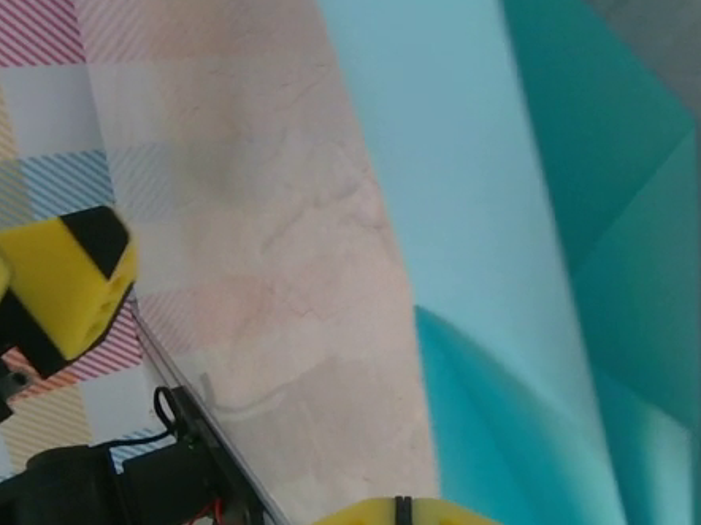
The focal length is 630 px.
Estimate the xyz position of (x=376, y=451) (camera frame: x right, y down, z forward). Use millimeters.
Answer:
(10, 71, 230)

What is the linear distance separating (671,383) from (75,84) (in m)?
0.690

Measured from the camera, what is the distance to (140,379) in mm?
779

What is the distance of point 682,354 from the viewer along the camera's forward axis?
0.103m

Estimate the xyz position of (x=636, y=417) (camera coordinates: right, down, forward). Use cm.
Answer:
(5.2, 2.8, 10.8)

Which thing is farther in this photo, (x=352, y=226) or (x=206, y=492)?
(x=206, y=492)

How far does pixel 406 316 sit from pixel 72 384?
0.658m

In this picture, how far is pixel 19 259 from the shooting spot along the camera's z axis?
23.8 cm

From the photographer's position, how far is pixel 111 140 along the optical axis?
23.30 inches

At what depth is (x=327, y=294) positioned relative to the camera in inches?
9.39

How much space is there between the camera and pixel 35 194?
673 mm

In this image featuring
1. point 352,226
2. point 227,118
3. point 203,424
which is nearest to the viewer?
point 352,226

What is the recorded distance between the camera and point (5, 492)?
41.7cm

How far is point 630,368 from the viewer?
10.8 cm

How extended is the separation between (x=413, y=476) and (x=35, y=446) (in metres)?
0.661

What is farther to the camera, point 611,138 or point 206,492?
point 206,492

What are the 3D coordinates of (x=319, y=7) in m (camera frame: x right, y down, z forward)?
(-0.009, -0.074, 0.185)

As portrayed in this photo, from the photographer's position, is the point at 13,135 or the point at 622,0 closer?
the point at 622,0

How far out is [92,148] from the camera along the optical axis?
27.17 inches

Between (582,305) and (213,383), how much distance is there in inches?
14.90

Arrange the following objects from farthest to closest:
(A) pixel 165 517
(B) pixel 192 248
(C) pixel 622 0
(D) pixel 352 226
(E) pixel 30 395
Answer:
(E) pixel 30 395
(A) pixel 165 517
(B) pixel 192 248
(D) pixel 352 226
(C) pixel 622 0

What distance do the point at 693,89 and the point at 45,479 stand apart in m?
0.453

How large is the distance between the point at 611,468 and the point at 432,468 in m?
0.092
